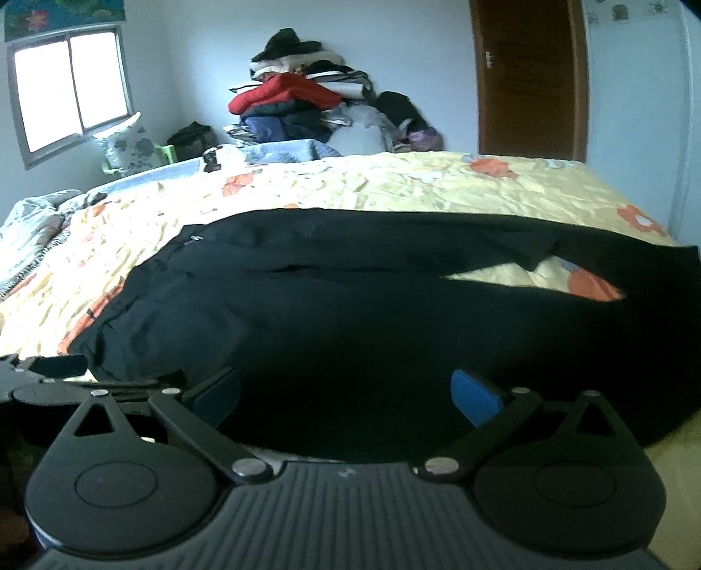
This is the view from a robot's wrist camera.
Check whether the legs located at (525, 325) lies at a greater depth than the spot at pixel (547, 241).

Nope.

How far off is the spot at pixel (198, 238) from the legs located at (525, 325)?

The segment joining the legs located at (525, 325) and the spot at pixel (198, 238) has a length of 462 mm.

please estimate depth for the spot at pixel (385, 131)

Along the camera's viewing axis, the spot at pixel (385, 131) is 1969 mm out.

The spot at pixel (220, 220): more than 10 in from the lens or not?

Yep.

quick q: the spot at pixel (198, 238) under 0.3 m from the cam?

Nope.

